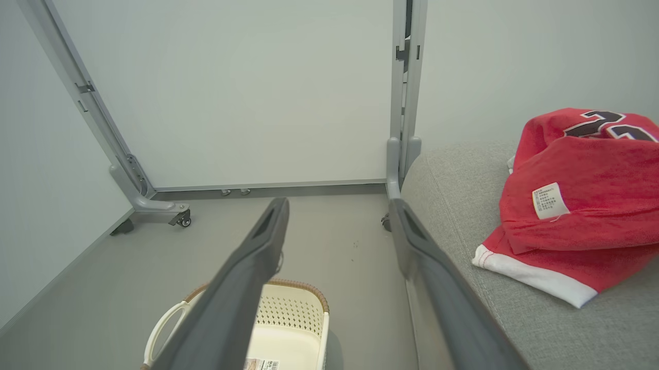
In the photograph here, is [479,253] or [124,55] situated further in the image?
[124,55]

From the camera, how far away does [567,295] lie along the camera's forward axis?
0.22 meters

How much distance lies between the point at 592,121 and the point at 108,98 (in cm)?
118.4

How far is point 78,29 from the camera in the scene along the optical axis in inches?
27.71

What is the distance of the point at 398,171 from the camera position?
88.4 cm

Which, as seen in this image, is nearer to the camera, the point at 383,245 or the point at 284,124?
the point at 383,245

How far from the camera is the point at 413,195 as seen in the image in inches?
19.37

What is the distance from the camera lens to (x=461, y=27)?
0.64 metres

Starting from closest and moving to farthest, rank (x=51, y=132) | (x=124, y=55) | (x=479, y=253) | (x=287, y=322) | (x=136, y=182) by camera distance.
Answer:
(x=479, y=253) < (x=287, y=322) < (x=51, y=132) < (x=124, y=55) < (x=136, y=182)

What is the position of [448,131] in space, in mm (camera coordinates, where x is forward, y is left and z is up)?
(797, -377, 164)

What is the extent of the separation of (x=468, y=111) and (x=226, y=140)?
792 millimetres

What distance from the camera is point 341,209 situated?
91.2 centimetres

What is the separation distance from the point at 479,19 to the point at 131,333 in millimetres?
1185

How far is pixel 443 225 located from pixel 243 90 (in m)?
0.69

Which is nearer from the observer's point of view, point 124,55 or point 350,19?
point 350,19

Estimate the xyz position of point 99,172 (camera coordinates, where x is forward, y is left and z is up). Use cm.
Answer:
(78.9, 73.9, 3.4)

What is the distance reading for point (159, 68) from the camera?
75.8 cm

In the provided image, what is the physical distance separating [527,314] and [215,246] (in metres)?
0.82

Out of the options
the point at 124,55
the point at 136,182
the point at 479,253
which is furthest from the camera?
the point at 136,182

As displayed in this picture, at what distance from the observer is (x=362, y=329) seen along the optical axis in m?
0.56

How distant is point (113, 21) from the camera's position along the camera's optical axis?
0.69 metres

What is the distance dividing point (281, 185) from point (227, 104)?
337 millimetres

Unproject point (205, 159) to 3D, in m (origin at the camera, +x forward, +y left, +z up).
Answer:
(0.928, 0.455, 0.090)
